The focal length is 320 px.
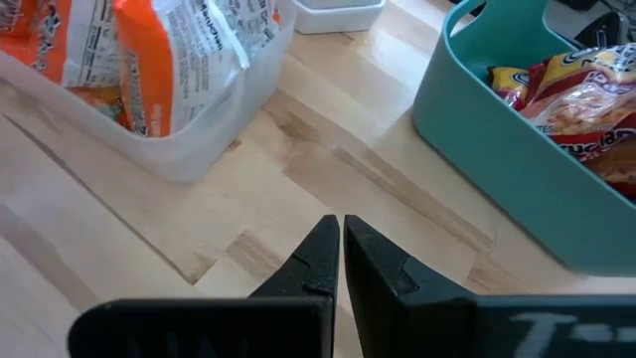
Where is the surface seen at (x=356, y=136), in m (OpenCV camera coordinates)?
(0.030, -0.031, 0.244)

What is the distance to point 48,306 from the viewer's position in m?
0.168

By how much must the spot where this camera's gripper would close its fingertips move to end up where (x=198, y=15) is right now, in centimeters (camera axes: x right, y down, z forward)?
(-5.5, -8.1, 1.5)

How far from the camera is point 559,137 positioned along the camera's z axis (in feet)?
0.541

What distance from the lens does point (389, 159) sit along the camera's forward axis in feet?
0.785

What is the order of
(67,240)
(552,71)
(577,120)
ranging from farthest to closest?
1. (552,71)
2. (67,240)
3. (577,120)

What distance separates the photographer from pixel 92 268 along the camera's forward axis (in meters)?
0.179

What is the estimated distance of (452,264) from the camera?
8.33 inches

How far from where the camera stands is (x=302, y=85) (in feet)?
0.843

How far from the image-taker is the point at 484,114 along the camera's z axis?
0.185 meters

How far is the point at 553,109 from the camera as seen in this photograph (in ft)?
0.567

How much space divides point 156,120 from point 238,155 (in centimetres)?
7.8

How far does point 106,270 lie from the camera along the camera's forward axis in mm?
179

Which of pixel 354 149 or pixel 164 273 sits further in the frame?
pixel 354 149

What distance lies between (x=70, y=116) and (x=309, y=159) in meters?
0.150

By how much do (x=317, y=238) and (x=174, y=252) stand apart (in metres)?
0.134

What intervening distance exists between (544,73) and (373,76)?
125 millimetres

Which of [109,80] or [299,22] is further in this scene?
[299,22]

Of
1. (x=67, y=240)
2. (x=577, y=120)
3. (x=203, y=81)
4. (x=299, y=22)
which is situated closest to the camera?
(x=203, y=81)

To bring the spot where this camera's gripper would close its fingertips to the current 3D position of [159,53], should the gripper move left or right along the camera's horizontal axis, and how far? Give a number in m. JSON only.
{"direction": "left", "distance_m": 0.063}

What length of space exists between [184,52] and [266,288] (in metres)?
0.096

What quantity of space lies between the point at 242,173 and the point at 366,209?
0.086m

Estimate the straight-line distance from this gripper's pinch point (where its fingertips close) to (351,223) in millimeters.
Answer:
11

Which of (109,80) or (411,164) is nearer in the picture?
(109,80)

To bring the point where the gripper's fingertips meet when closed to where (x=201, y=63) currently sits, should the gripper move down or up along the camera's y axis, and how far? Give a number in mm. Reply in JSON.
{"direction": "up", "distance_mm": 64}

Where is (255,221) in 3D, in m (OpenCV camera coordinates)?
(-0.037, 0.027, 0.204)

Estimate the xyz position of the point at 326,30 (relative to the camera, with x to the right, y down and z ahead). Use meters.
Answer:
(0.010, -0.127, 0.280)
